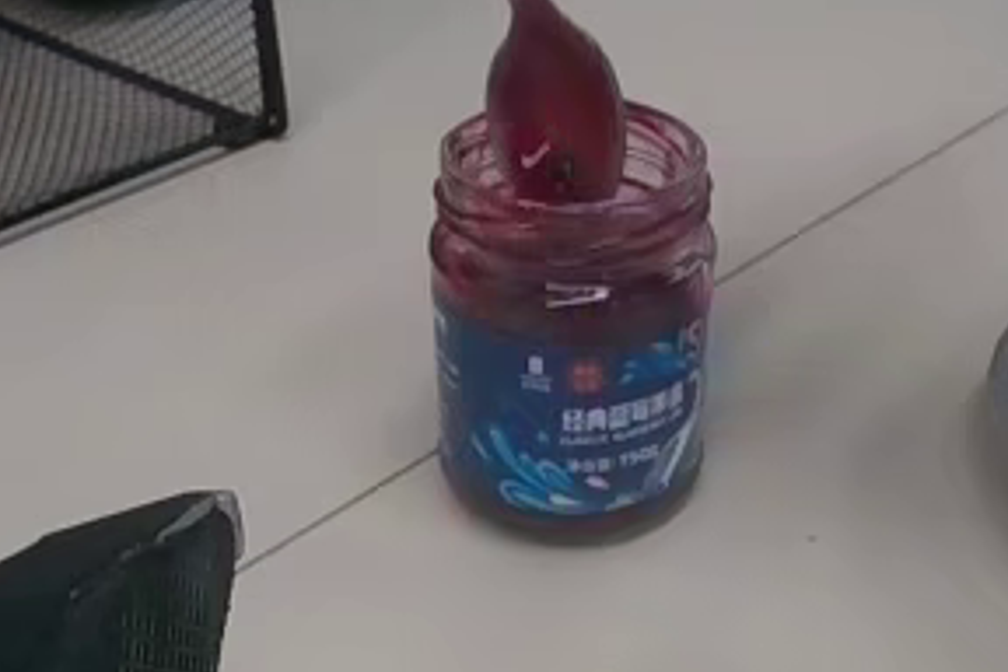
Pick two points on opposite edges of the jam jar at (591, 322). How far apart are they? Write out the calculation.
True span: about 5.3 cm
Opposite edges: (435, 331), (708, 317)
Span in the image = sqrt((708 - 435)^2 + (331 - 317)^2) = 273 px
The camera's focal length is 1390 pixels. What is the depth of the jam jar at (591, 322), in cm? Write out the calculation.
Depth = focal length * true span / span in the image = 1390 * 5.3 / 273 = 27.0 cm
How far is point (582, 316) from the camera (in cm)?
25.5
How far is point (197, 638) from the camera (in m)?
0.094
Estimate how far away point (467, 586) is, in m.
0.280
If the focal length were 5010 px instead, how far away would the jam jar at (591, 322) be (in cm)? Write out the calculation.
Depth = focal length * true span / span in the image = 5010 * 5.3 / 273 = 97.3 cm
